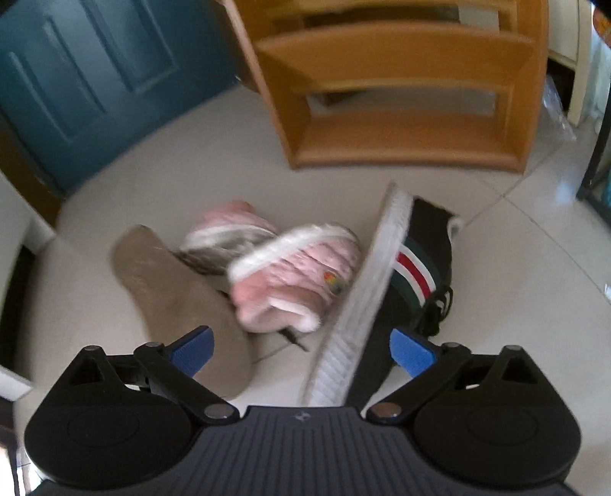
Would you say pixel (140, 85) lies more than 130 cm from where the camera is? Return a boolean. false
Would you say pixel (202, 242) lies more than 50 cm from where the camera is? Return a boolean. false
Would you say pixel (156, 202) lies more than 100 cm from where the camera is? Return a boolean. false
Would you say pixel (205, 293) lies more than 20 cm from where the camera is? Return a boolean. true
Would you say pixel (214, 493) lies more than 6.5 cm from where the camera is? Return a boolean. false
